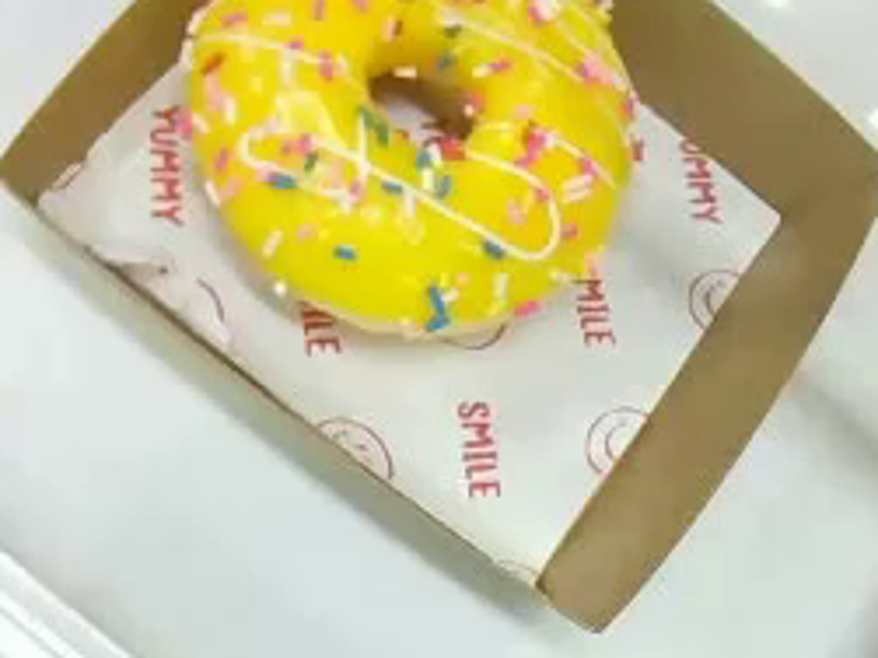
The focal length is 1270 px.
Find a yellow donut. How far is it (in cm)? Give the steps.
Position in the image: (411, 232)
Endpoints: (189, 96), (628, 142)
Size in pixels = √((628 - 189)² + (142 - 96)²) = 441 px
Actual size ≈ 8.8 cm
Distance from the camera = focal length · actual size / size in pixels = 1270 · 8.8 / 441 = 25.3 cm
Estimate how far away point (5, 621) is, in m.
0.221
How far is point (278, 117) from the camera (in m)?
0.227
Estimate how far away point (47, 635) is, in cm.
22.2
